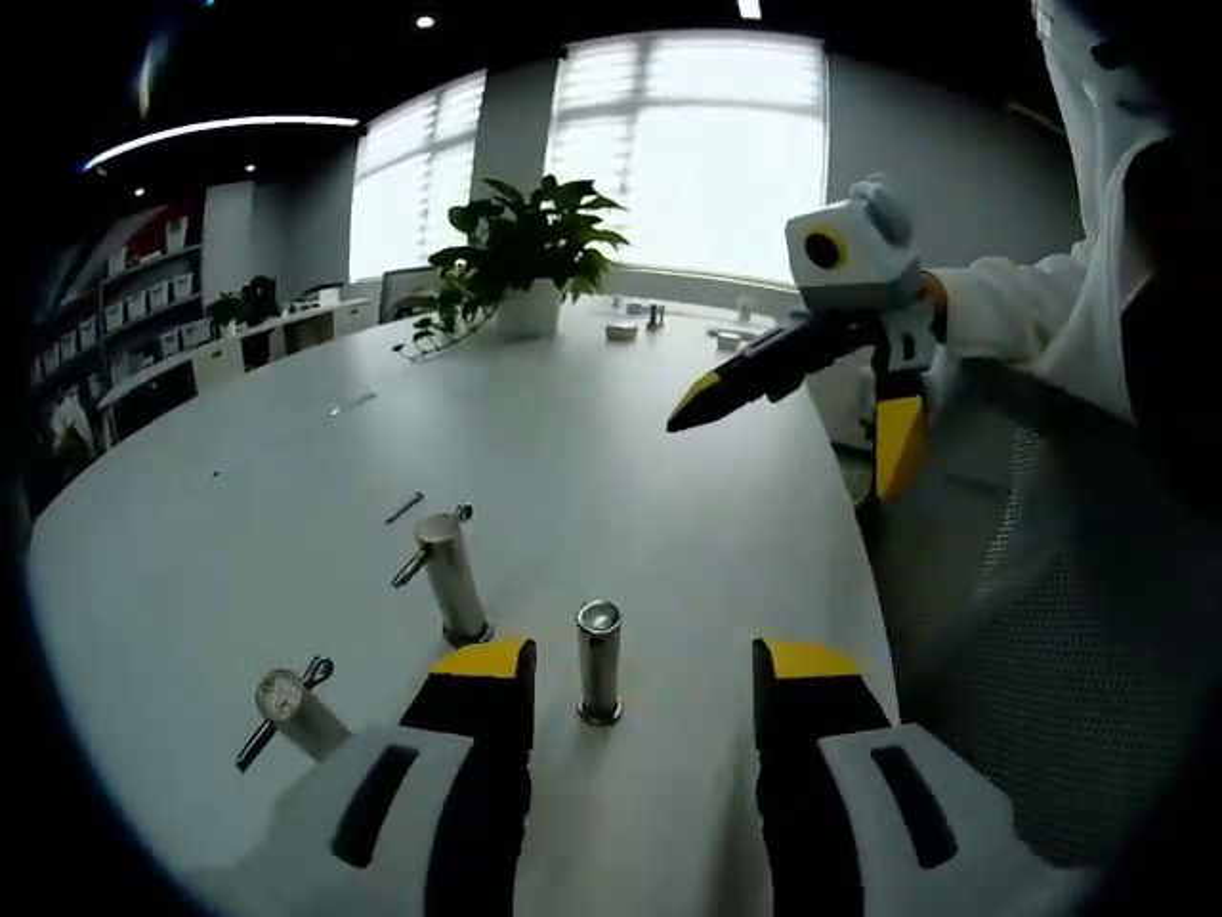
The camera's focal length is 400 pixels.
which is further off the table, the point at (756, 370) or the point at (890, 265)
the point at (890, 265)
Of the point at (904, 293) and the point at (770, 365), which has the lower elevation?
the point at (770, 365)
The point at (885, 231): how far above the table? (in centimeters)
about 20.6 centimeters
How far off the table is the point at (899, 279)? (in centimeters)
about 18.0 centimeters
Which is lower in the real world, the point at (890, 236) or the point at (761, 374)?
the point at (761, 374)
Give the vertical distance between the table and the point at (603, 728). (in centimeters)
about 0.0 centimeters
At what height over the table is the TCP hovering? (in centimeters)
about 5.4 centimeters
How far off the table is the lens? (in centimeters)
about 16.0 centimeters
